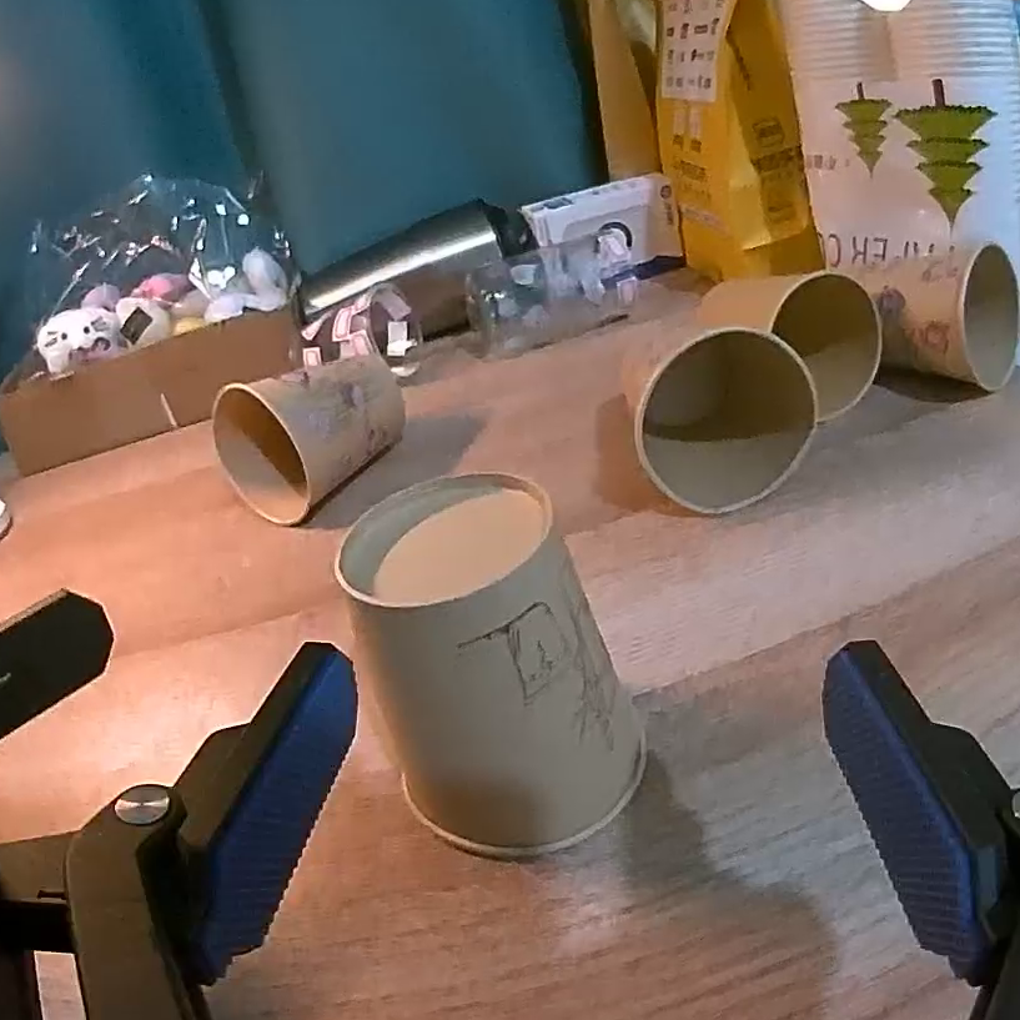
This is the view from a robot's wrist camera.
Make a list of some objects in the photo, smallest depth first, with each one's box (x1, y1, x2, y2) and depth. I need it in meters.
1. brown paper cup: [337, 474, 644, 858]; 0.167 m
2. brown paper cup: [623, 322, 818, 514]; 0.353 m
3. brown paper cup: [698, 271, 880, 422]; 0.364 m
4. brown paper cup: [211, 356, 405, 526]; 0.385 m
5. cardboard box: [521, 174, 683, 276]; 0.575 m

